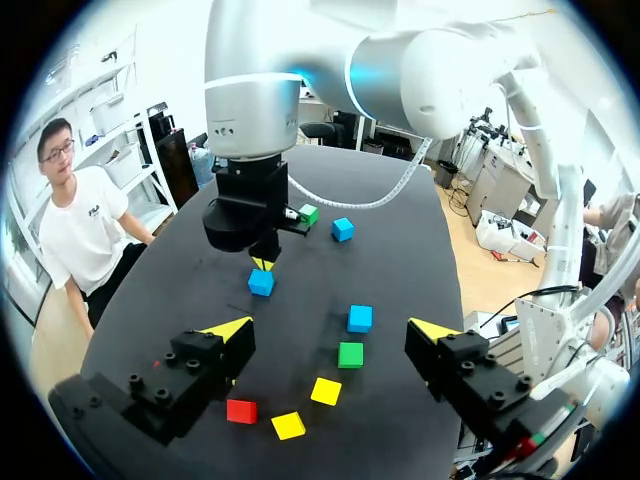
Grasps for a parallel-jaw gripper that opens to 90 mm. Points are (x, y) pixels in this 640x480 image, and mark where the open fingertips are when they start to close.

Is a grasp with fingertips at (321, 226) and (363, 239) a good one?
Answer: Yes

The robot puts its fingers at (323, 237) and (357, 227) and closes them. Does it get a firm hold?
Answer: Yes

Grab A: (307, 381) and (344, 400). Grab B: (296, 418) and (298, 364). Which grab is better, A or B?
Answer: A

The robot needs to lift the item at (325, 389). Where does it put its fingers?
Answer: [[306, 386], [344, 397]]

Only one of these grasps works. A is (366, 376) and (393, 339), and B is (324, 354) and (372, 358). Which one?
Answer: B

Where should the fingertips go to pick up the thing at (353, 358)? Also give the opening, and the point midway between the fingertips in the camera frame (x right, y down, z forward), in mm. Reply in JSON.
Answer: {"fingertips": [[329, 357], [367, 357]], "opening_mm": 52, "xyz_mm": [26, 154, 255]}

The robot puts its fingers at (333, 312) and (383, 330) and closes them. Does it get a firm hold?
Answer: Yes

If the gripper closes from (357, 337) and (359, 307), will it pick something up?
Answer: Yes

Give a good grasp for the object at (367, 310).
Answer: [[340, 320], [375, 323]]

